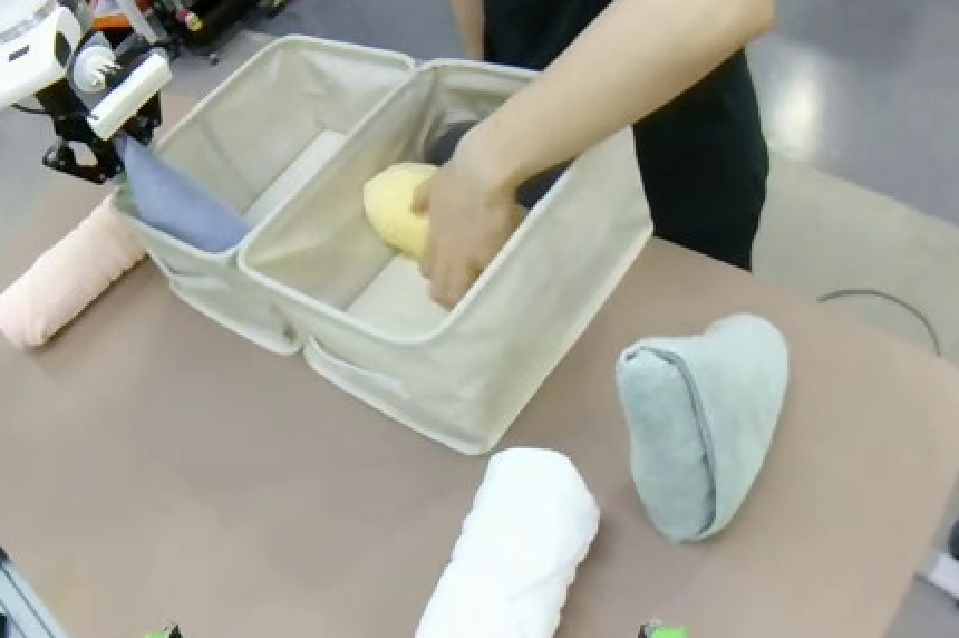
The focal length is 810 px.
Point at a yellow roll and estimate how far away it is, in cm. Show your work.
Pixel: (391, 188)
Edge pixels: (392, 244), (401, 164)
Apparent size = √((401 - 392)² + (244 - 164)²) = 81 px
Real size ≈ 7.4 cm
Depth = focal length · real size / apparent size = 810 · 7.4 / 81 = 74.0 cm
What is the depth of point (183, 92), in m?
2.911
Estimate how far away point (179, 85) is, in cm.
295.5
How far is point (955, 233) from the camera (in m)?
1.544
